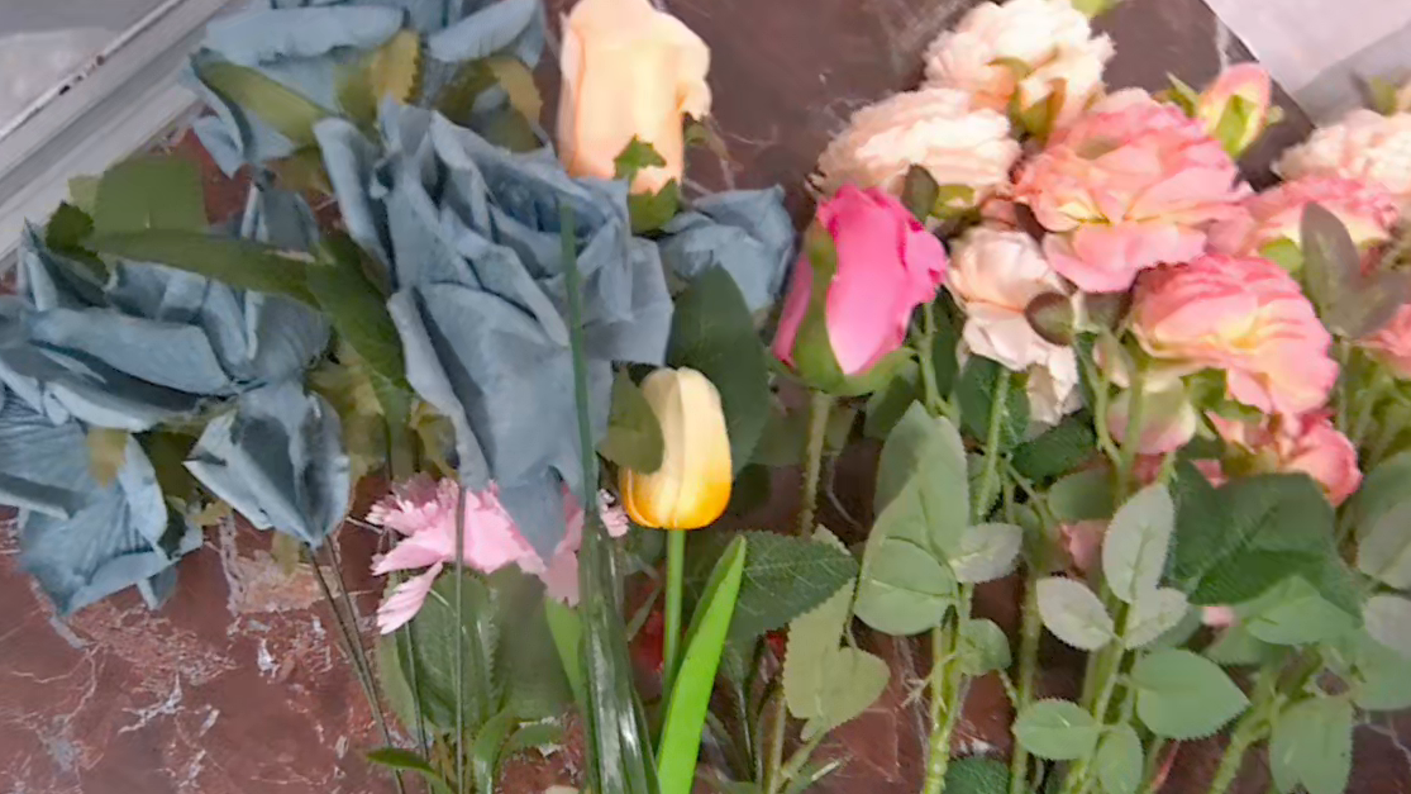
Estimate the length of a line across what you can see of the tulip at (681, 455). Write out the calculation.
Actual size ≈ 4.4 cm
Edge pixels: (666, 530), (699, 373)
Size in the image = sqrt((699 - 666)^2 + (530 - 373)^2) = 160 px
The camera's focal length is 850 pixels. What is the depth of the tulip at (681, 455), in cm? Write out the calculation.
Depth = focal length * actual size / size in the image = 850 * 4.4 / 160 = 23.4 cm
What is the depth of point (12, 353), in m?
0.223
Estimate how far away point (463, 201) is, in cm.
17.3
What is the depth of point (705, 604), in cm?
25.2
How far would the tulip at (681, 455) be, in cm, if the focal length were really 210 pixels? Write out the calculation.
Depth = focal length * actual size / size in the image = 210 * 4.4 / 160 = 5.8 cm
